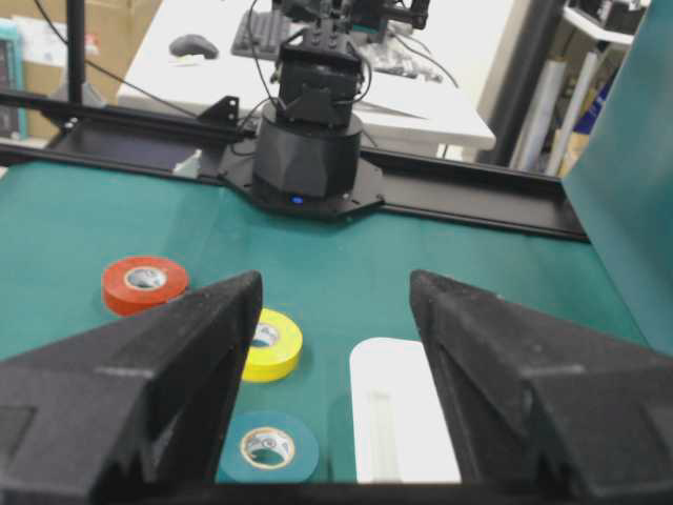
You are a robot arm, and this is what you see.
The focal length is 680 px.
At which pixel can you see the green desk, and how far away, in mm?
(x=63, y=233), 693 mm

